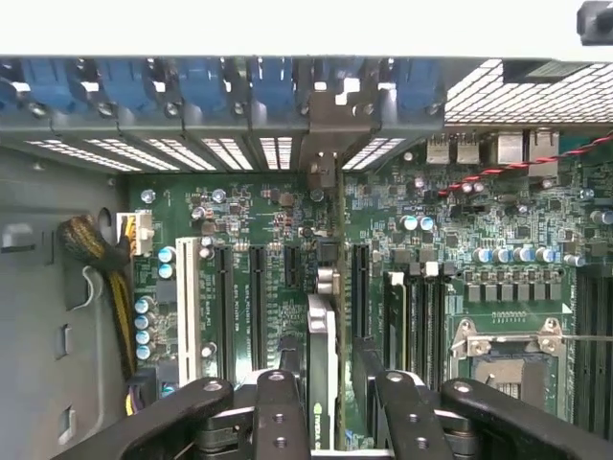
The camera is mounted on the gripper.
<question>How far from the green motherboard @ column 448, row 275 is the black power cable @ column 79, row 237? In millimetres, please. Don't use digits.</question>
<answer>One hundred eighty-six millimetres.</answer>
